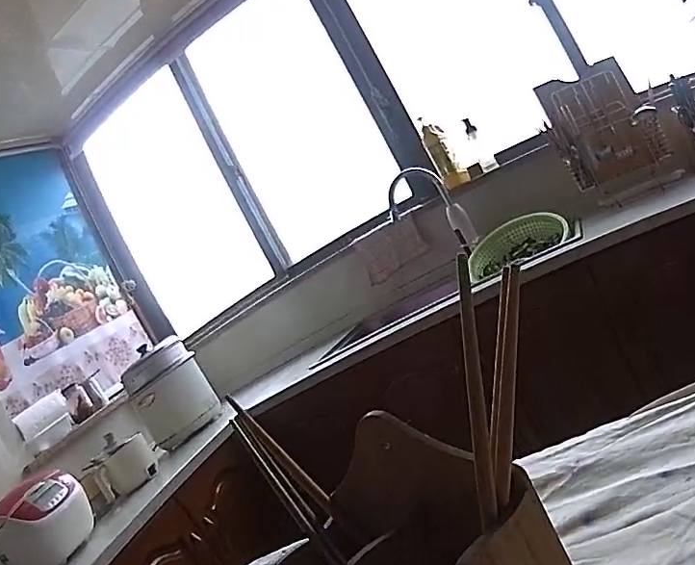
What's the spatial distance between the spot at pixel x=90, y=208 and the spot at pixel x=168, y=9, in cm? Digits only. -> 94
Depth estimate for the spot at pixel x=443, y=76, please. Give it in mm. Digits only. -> 2030
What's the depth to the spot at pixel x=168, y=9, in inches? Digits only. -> 86
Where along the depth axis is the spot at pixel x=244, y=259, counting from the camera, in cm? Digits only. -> 244
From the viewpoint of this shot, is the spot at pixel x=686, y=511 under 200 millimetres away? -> No
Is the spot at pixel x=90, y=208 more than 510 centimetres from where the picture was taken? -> No
